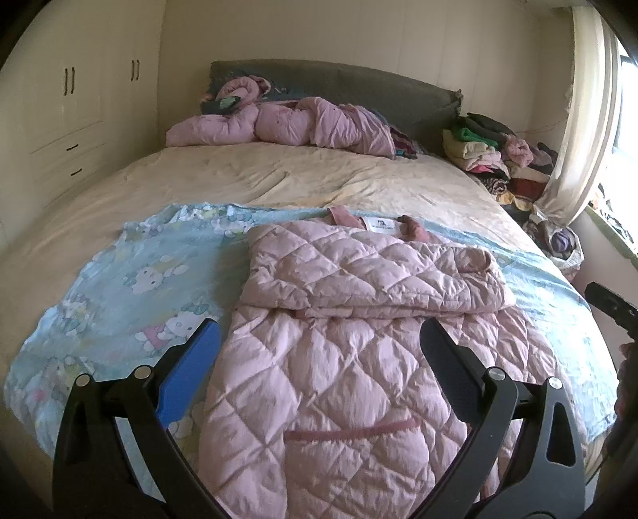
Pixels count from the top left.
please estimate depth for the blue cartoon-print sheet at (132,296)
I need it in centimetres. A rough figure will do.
32 centimetres

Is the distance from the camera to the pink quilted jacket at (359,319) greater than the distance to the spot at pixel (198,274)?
no

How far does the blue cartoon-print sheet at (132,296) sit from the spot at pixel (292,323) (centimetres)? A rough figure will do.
28 centimetres

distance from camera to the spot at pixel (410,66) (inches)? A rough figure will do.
60 inches

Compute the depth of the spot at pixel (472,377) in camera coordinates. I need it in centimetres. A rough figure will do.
6 centimetres

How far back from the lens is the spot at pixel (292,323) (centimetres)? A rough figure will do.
30 centimetres

